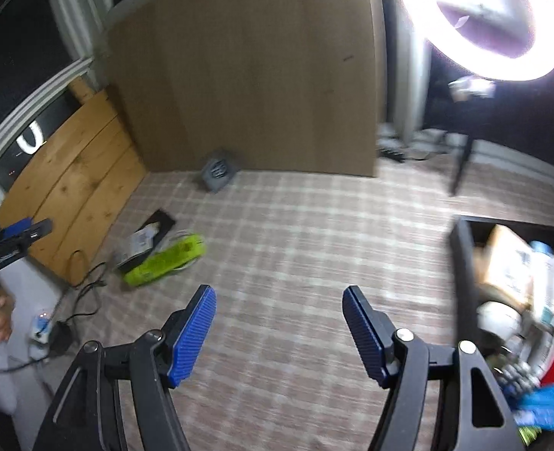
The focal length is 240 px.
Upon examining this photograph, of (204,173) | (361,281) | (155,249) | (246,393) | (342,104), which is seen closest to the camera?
(246,393)

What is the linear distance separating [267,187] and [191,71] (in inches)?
10.27

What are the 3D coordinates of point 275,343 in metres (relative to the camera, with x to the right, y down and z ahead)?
(-0.002, 0.141, 0.257)

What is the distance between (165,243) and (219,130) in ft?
0.75

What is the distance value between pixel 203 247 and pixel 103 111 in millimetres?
441

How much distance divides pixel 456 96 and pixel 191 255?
1.631 ft

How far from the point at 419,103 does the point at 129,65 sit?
0.59 meters

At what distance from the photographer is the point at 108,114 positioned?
419 millimetres

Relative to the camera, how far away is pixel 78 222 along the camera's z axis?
0.38 m

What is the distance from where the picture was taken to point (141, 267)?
338mm

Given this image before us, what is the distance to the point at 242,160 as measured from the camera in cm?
43.9

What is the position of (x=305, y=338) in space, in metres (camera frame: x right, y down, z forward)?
(0.033, 0.133, 0.254)

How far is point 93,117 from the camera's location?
386 millimetres

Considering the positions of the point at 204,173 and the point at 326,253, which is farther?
the point at 204,173

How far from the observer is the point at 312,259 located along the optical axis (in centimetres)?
31.4

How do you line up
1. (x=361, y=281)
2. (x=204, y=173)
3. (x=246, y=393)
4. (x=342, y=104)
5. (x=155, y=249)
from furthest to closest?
(x=204, y=173) → (x=155, y=249) → (x=342, y=104) → (x=361, y=281) → (x=246, y=393)

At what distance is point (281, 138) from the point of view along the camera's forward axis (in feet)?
1.26

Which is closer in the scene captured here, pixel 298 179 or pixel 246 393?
pixel 246 393

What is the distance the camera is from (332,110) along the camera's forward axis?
0.32 metres

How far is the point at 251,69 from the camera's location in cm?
31.3

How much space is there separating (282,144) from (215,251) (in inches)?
8.36

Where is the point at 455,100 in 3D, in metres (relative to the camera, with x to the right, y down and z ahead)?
(0.297, -0.209, 0.265)

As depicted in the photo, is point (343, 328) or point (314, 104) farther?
point (314, 104)
